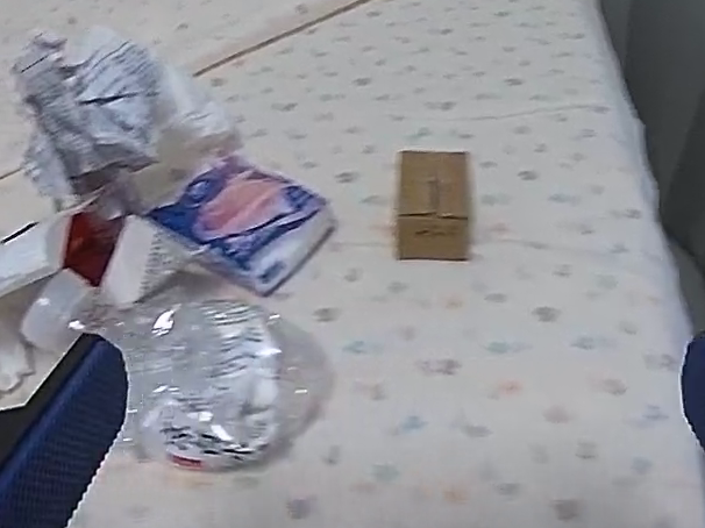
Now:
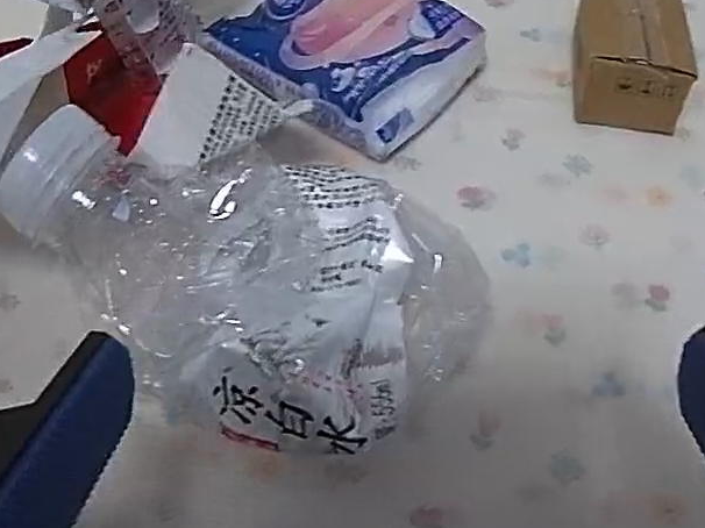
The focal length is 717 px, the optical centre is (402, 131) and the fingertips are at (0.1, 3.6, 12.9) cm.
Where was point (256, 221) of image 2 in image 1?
[183, 334]
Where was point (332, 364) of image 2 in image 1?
[231, 412]
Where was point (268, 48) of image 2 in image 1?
[186, 226]
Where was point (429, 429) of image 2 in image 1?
[294, 452]
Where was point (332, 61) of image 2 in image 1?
[227, 232]
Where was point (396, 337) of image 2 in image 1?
[271, 397]
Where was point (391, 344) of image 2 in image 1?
[268, 400]
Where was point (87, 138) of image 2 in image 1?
[78, 289]
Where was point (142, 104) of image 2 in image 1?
[105, 261]
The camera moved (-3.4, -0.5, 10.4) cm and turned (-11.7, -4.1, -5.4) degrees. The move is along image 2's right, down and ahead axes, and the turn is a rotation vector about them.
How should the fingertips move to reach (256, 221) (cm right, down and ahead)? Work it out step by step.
Match in image 1: (183, 334)
Lens distortion: too large to triangulate
Depth ≈ 16.1 cm
Right of the camera = (x - centre x) * depth / focal length = (256 - 402) * 16.1 / 717 = -3.3 cm
Down from the camera = (y - centre y) * depth / focal length = (221 - 131) * 16.1 / 717 = 2.0 cm
From the fingertips = (right, down, depth) - fingertips = (-3.3, 2.0, 16.1) - (0.1, 3.6, 12.9) = (-3.4, -1.6, 3.2) cm
Is that point where the fingertips would close? no
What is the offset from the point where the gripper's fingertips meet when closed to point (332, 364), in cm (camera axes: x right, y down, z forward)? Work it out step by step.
Match in image 1: (231, 412)
Lens distortion: too large to triangulate
Depth ≈ 13.9 cm
Right of the camera ≈ -1.4 cm
Down from the camera ≈ 4.7 cm
From the fingertips = (right, down, depth) - fingertips = (-1.4, 4.7, 13.9) - (0.1, 3.6, 12.9) = (-1.5, 1.1, 1.0) cm
Is that point where the fingertips would close? maybe
